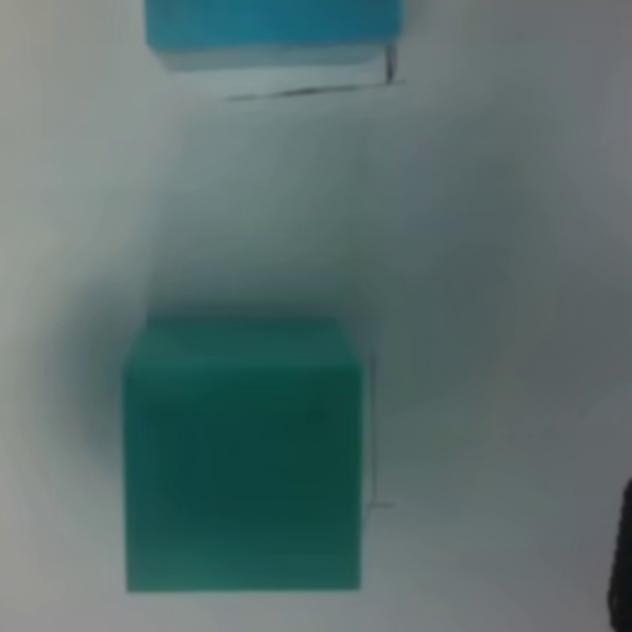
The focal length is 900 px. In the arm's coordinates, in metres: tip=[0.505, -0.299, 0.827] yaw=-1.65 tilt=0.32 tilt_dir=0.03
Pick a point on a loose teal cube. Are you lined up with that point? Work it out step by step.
Loose teal cube: pixel (242, 456)
Going straight down, the gripper lands at: (260, 475)
Gap right in the image ≈ -0.003 m
Gap up in the image ≈ 0.004 m
Image right, in the arm's axes = (cos(yaw), sin(yaw)) = (cos(-1.65), sin(-1.65)) = (-0.079, -0.997)
Image up, in the arm's axes = (-sin(yaw), cos(yaw)) = (0.997, -0.079)
Move = gap right × image right + gap up × image up = -0.003 × (-0.079, -0.997) + 0.004 × (0.997, -0.079) = (0.004, 0.003) m
Target = tip + move = (0.505, -0.299) + (0.004, 0.003) = (0.509, -0.296) m
Length of the move = √(0.004² + 0.003²) = 0.005 m
Lined up (within 0.02 m)? 0.005 < 0.02, so yes
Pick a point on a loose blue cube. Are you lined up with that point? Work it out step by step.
Loose blue cube: pixel (270, 0)
Going straight down, the gripper lands at: (260, 475)
Gap right in the image ≈ 0.001 m
Gap up in the image ≈ 0.075 m
Image right, in the arm's axes = (cos(yaw), sin(yaw)) = (cos(-1.65), sin(-1.65)) = (-0.079, -0.997)
Image up, in the arm's axes = (-sin(yaw), cos(yaw)) = (0.997, -0.079)
Move = gap right × image right + gap up × image up = 0.001 × (-0.079, -0.997) + 0.075 × (0.997, -0.079) = (0.075, -0.007) m
Target = tip + move = (0.505, -0.299) + (0.075, -0.007) = (0.580, -0.306) m
Length of the move = √(0.075² + (-0.007)²) = 0.075 m
Lined up (within 0.02 m)? 0.075 ≥ 0.02, so no
